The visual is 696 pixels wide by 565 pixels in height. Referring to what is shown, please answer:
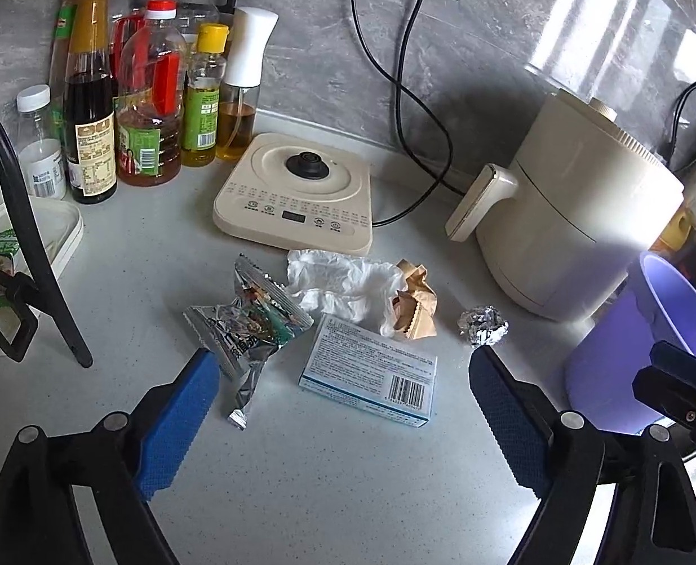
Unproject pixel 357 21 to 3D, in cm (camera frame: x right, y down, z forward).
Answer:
(1.3, -33.6, 35.7)

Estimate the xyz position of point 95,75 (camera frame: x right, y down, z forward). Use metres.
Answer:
(-0.243, -0.193, 0.221)

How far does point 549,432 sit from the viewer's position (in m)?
0.068

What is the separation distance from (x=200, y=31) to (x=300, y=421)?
0.404m

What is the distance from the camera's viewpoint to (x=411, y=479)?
0.233 meters

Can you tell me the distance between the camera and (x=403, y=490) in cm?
22.5

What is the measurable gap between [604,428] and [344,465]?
0.924 ft

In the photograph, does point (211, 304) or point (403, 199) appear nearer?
point (211, 304)

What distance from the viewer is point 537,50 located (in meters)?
0.365

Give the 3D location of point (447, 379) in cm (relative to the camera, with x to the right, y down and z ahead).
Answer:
(9.3, 9.2, 30.8)

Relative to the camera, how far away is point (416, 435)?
26.1 cm

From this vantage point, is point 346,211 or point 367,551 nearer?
point 367,551

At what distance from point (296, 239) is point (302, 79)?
26.5cm

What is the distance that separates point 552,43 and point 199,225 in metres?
0.542

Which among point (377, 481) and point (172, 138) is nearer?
point (377, 481)

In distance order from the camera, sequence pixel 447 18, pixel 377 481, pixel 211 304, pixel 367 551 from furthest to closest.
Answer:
pixel 447 18 → pixel 211 304 → pixel 377 481 → pixel 367 551

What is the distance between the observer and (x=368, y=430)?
253 millimetres

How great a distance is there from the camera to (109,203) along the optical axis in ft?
1.044

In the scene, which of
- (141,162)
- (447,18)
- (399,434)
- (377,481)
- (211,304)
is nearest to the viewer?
(377,481)

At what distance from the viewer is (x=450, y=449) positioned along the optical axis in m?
0.259

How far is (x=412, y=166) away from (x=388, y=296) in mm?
311

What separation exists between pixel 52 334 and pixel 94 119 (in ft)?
0.680

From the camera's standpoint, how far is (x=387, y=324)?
290mm
